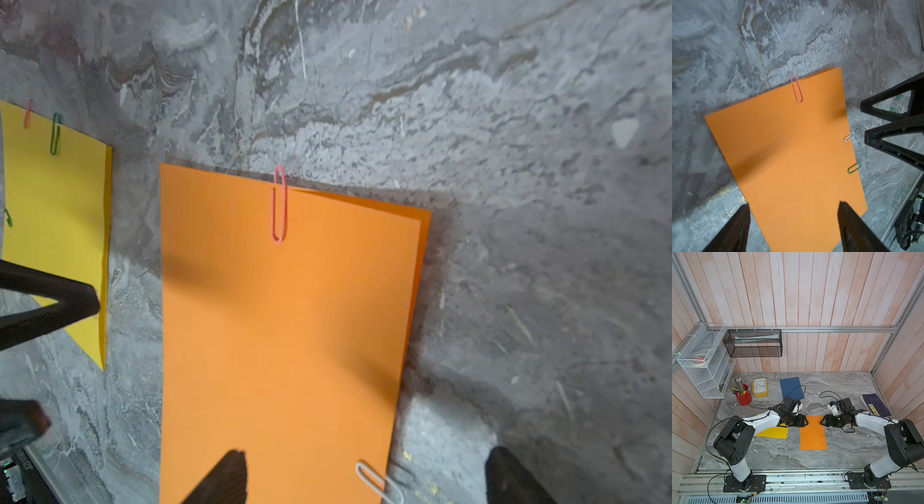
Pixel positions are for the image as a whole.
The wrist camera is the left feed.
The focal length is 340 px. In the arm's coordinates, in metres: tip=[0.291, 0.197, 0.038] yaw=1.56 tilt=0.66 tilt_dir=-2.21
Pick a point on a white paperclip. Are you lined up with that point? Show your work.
White paperclip: pixel (379, 484)
Spot straight below the gripper: (412, 426)
Offset right in the image: about -0.014 m
Offset up in the image: about -0.024 m
Image right, in the arm's axes = (cos(yaw), sin(yaw)) = (cos(1.56), sin(1.56)) = (0.011, 1.000)
Image up, in the arm's axes = (-sin(yaw), cos(yaw)) = (-1.000, 0.011)
Move = offset right * image right + offset up * image up = -0.014 * (0.011, 1.000) + (-0.024) * (-1.000, 0.011) = (0.024, -0.014) m
Target = tip + move = (0.291, 0.197) + (0.024, -0.014) = (0.315, 0.183) m
Length of the move = sqrt(0.024^2 + (-0.014)^2) = 0.028 m
Lined up (within 0.02 m)? 0.028 >= 0.02, so no
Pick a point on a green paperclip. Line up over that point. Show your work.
Green paperclip: pixel (55, 134)
Spot straight below the gripper: (412, 426)
Offset right in the image: about -0.286 m
Offset up in the image: about 0.130 m
Image right, in the arm's axes = (cos(yaw), sin(yaw)) = (cos(1.56), sin(1.56)) = (0.011, 1.000)
Image up, in the arm's axes = (-sin(yaw), cos(yaw)) = (-1.000, 0.011)
Move = offset right * image right + offset up * image up = -0.286 * (0.011, 1.000) + 0.130 * (-1.000, 0.011) = (-0.133, -0.285) m
Target = tip + move = (0.291, 0.197) + (-0.133, -0.285) = (0.158, -0.088) m
Length of the move = sqrt((-0.133)^2 + (-0.285)^2) = 0.315 m
Lined up to begin with (within 0.02 m)? 0.315 >= 0.02, so no
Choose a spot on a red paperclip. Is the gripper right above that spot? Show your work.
Red paperclip: pixel (279, 204)
Spot straight below the gripper: (412, 426)
Offset right in the image: about -0.059 m
Offset up in the image: about 0.072 m
Image right, in the arm's axes = (cos(yaw), sin(yaw)) = (cos(1.56), sin(1.56)) = (0.011, 1.000)
Image up, in the arm's axes = (-sin(yaw), cos(yaw)) = (-1.000, 0.011)
Move = offset right * image right + offset up * image up = -0.059 * (0.011, 1.000) + 0.072 * (-1.000, 0.011) = (-0.073, -0.058) m
Target = tip + move = (0.291, 0.197) + (-0.073, -0.058) = (0.218, 0.139) m
Length of the move = sqrt((-0.073)^2 + (-0.058)^2) = 0.093 m
Lined up (within 0.02 m)? 0.093 >= 0.02, so no
